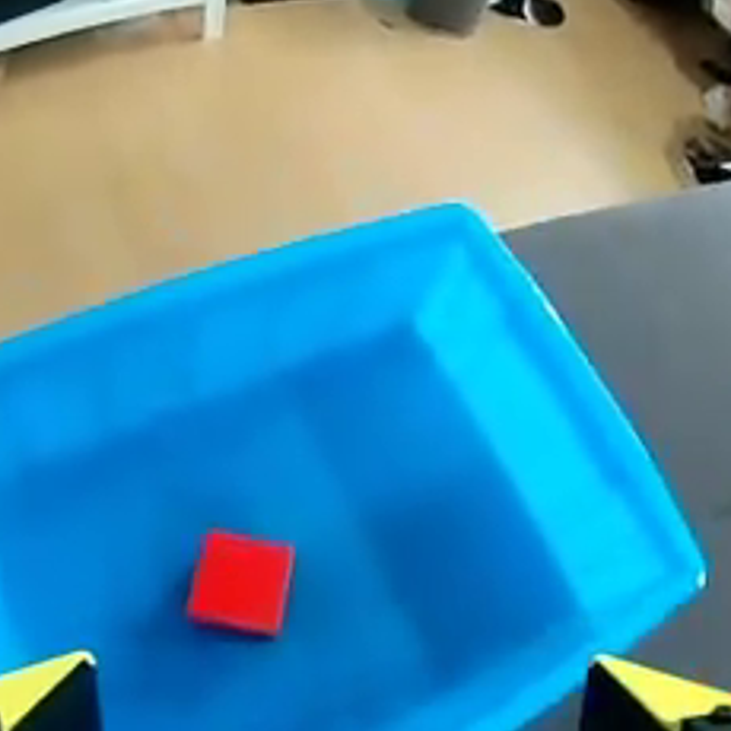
**Question:** the red cube at pixel (239, 573), width
Use a full sentence.
**Answer:** Side to side, the width of the red cube at pixel (239, 573) is about 1.2 inches.

**Question:** How distant is the red cube at pixel (239, 573) from the blue plastic box at pixel (367, 398)? Use a full sentence.
**Answer:** The distance of the blue plastic box at pixel (367, 398) from the red cube at pixel (239, 573) is about 4.0 inches.

**Question:** The blue plastic box at pixel (367, 398) and the red cube at pixel (239, 573): which is further from the camera? Use a full sentence.
**Answer:** In terms of distance to the camera, between the blue plastic box at pixel (367, 398) and the red cube at pixel (239, 573) the larger belongs to the blue plastic box.

